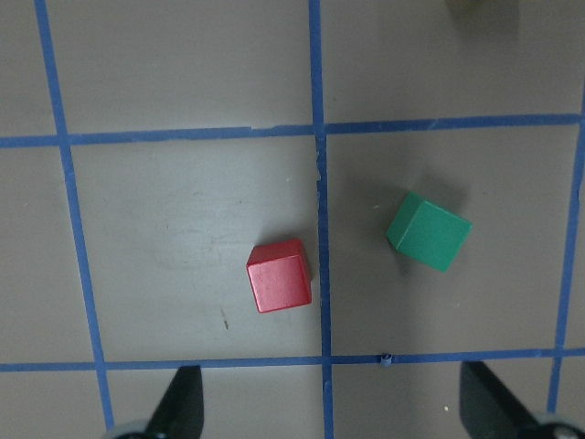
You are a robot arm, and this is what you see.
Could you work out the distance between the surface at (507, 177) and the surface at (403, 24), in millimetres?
Close to 170 millimetres.
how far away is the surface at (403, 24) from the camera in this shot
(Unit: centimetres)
Roughly 36.3 centimetres from the viewpoint.
